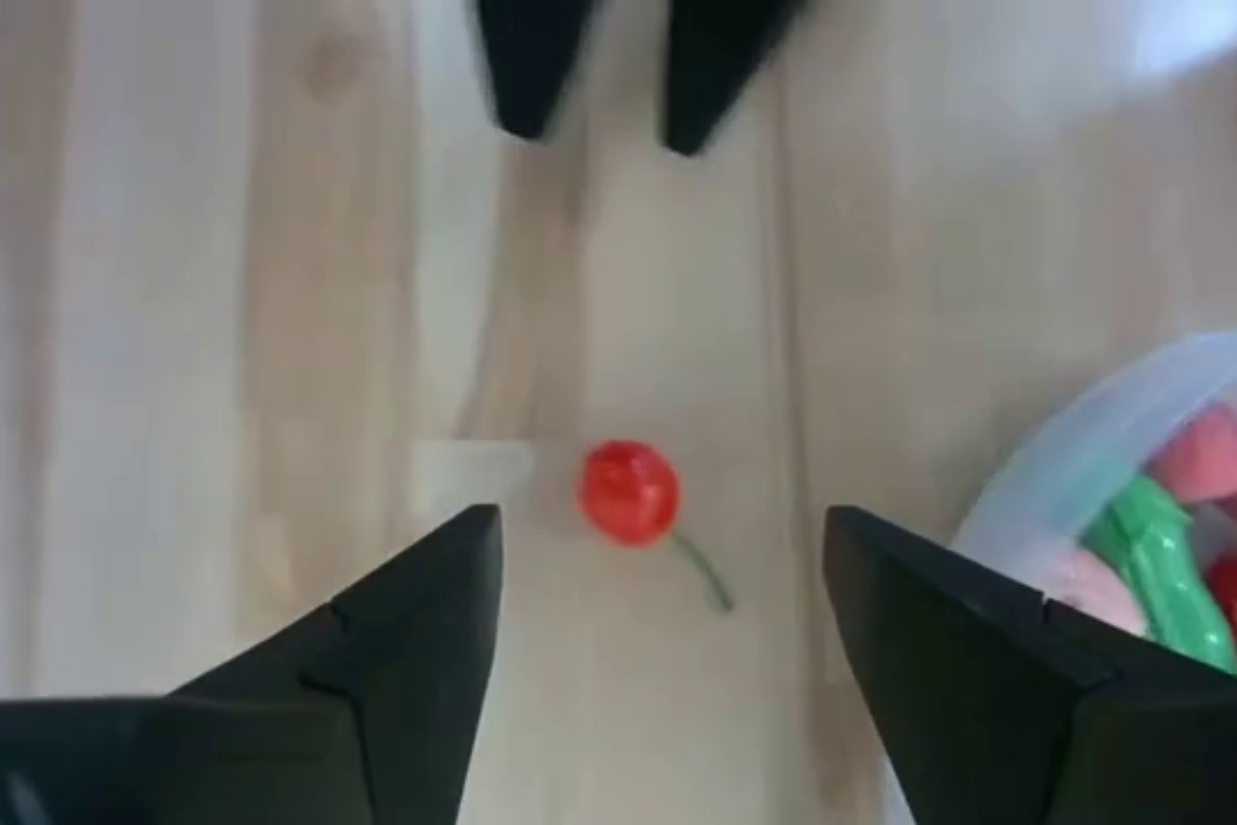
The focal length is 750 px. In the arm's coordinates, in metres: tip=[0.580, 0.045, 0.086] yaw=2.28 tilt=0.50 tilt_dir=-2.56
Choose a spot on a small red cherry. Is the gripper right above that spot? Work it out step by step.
Small red cherry: pixel (628, 491)
Spot straight below the gripper: (644, 532)
Gap right in the image ≈ -0.003 m
Gap up in the image ≈ 0.008 m
Image right, in the arm's axes = (cos(yaw), sin(yaw)) = (cos(2.28), sin(2.28)) = (-0.651, 0.759)
Image up, in the arm's axes = (-sin(yaw), cos(yaw)) = (-0.759, -0.651)
Move = gap right · image right + gap up · image up = -0.003 · (-0.651, 0.759) + 0.008 · (-0.759, -0.651) = (-0.004, -0.007) m
Target = tip + move = (0.580, 0.045) + (-0.004, -0.007) = (0.576, 0.038) m
Length of the move = √((-0.004)² + (-0.007)²) = 0.008 m
Lined up (within 0.02 m)? 0.008 < 0.02, so yes
